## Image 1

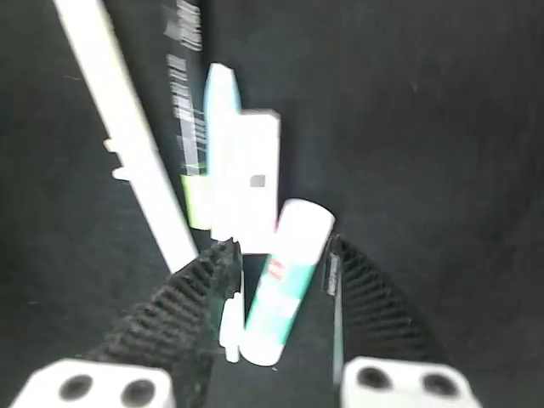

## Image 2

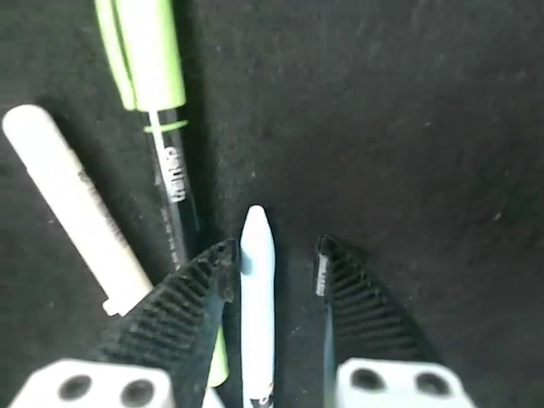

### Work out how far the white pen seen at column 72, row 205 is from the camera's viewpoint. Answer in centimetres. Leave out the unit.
11.5

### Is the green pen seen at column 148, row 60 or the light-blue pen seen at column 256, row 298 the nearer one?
green pen

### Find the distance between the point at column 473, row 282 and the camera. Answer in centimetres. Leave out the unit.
12.7

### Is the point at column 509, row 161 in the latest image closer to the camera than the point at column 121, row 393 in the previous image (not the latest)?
No

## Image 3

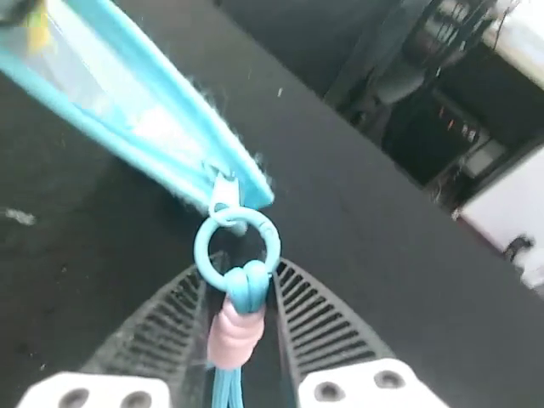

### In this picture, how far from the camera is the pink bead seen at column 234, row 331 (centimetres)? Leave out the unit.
12.8

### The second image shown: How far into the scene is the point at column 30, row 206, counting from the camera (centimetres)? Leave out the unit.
12.7

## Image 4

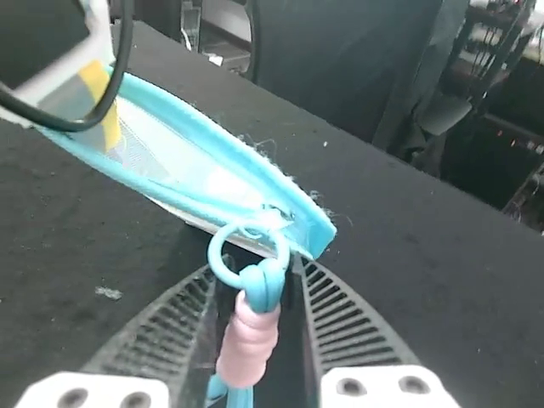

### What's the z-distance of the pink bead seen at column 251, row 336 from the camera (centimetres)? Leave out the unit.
12.9

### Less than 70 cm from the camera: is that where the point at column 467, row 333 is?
Yes

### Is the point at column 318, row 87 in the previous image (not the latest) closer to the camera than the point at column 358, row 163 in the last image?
No

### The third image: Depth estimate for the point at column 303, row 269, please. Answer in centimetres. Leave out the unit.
31.2

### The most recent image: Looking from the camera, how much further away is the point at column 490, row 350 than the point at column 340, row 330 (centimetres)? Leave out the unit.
18.9

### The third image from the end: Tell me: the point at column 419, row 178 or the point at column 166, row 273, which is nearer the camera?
point at column 419, row 178

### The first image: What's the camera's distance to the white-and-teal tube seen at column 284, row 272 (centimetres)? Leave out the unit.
17.5

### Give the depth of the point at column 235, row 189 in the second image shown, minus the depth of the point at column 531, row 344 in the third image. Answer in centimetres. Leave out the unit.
-25.0

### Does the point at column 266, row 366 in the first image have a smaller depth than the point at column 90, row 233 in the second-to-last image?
Yes

